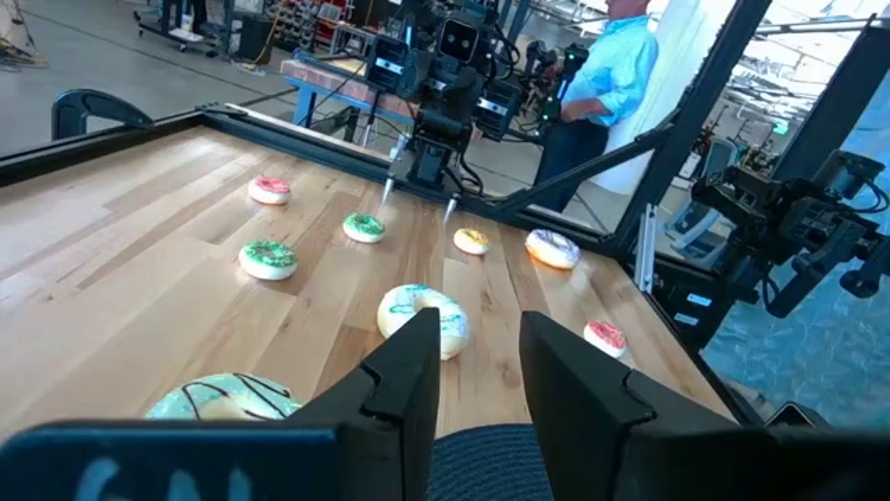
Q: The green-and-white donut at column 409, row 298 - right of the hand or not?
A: Nope
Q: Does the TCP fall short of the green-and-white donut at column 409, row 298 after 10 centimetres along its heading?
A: Yep
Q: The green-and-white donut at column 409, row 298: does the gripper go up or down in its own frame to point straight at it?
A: Down
